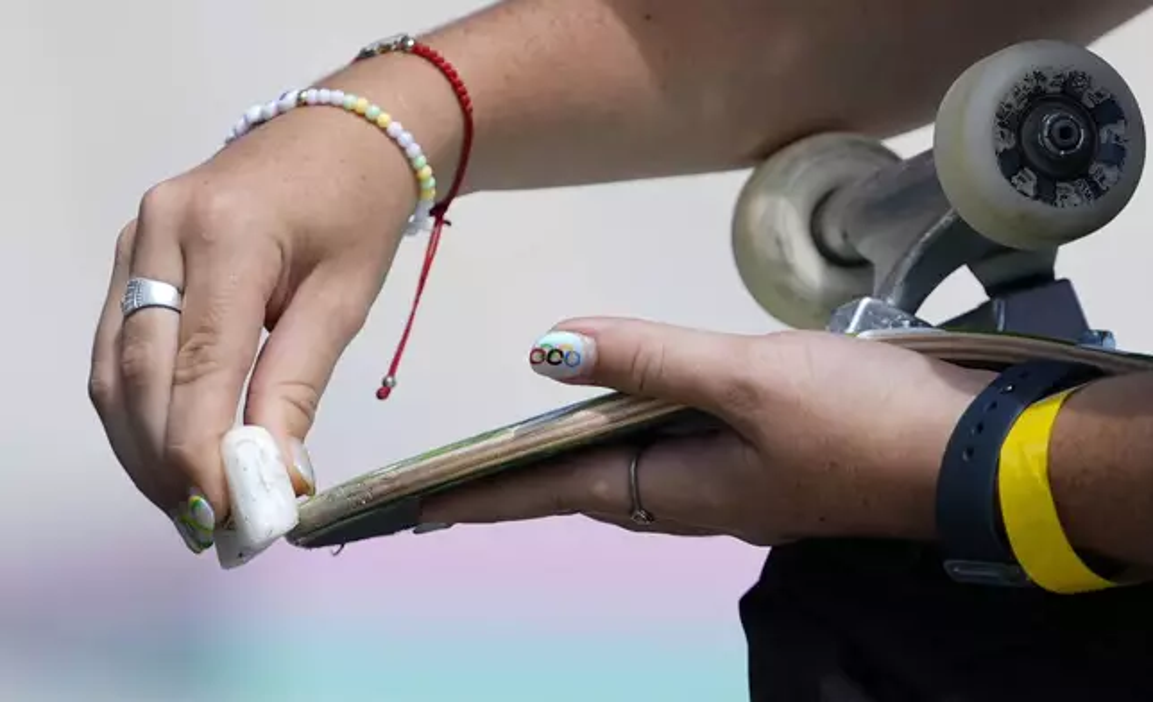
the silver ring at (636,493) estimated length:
1.9 centimeters.
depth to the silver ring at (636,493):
54.3 centimeters.
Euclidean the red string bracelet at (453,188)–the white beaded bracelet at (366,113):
5.1 centimeters.
